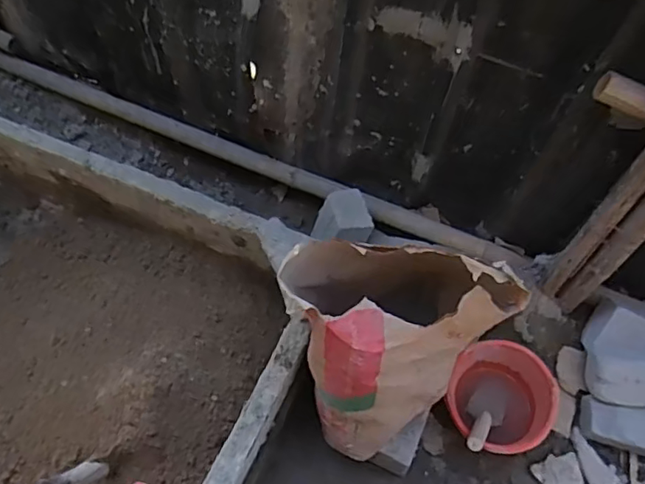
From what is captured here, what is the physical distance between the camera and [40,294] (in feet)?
4.637

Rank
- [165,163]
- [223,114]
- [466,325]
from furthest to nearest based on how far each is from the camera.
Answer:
[165,163] > [223,114] > [466,325]

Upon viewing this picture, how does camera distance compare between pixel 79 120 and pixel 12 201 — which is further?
pixel 79 120

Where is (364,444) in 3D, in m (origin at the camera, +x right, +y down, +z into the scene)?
(0.087, 0.420, 1.170)

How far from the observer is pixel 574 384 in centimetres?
137.5

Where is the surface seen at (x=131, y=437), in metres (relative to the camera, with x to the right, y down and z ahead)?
(-0.367, 0.376, 1.092)

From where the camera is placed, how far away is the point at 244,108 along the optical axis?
4.813ft

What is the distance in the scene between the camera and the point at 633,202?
109.8 centimetres

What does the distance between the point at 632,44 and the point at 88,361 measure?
1254 mm

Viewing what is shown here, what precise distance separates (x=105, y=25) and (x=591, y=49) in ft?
3.973

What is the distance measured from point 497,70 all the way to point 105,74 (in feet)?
3.855

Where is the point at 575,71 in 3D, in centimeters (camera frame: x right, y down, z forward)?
(49.5, -33.3, 109.7)

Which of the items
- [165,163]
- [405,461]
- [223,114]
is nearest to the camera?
[405,461]

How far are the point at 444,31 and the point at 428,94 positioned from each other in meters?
0.182

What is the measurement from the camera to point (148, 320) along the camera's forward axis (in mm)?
1290

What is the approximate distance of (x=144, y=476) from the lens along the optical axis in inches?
43.36

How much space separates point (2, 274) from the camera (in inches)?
58.36

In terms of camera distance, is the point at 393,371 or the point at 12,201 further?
the point at 12,201

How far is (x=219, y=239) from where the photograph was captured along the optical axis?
1346mm

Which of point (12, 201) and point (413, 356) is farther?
point (12, 201)

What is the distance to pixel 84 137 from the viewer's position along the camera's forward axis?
5.799 feet

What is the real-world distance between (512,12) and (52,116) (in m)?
1.402

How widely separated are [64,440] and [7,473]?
145 mm
